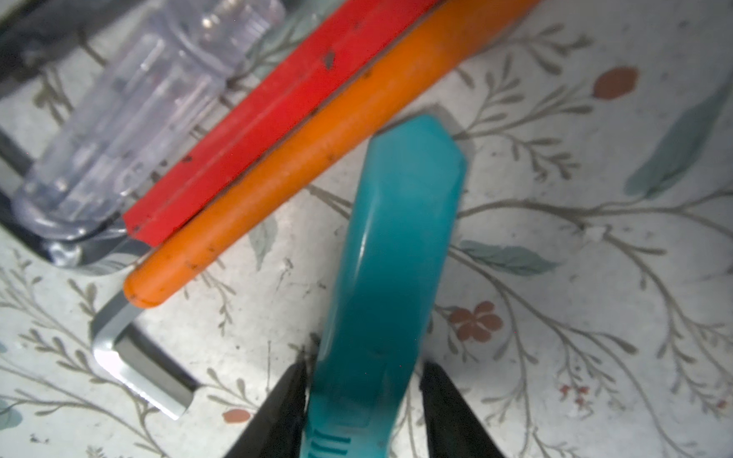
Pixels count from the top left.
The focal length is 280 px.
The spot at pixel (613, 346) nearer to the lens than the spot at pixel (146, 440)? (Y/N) Y
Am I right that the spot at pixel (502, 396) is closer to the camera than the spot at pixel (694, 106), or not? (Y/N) N
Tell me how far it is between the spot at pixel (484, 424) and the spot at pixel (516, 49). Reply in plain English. Between the spot at pixel (484, 424) and the spot at pixel (516, 49), the distance is 11.3 centimetres.
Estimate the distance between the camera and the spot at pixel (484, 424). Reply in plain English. Looking through the camera, the spot at pixel (484, 424) is about 10.4 centimetres away.
